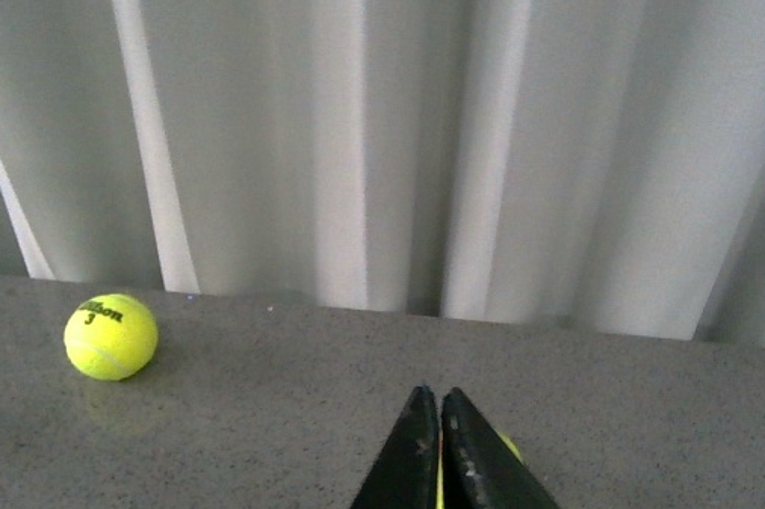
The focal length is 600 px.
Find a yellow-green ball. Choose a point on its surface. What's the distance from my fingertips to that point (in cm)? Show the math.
Where the fingertips would meet: pixel (422, 403), depth ~ 10.0 cm
Yellow-green ball: pixel (111, 336), depth ~ 45.2 cm
Ahead = object depth - fingertip depth = 45.2 - 10.0 = 35.2 cm
Right of the fingertips ~ -20.7 cm
Down from the fingertips ~ 2.8 cm
Distance = sqrt(ahead**2 + right**2 + down**2) = sqrt(35.2**2 + (-20.7)**2 + 2.8**2) = 40.9 cm
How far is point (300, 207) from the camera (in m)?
0.555
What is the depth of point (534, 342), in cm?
54.9
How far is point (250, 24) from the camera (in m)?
0.463
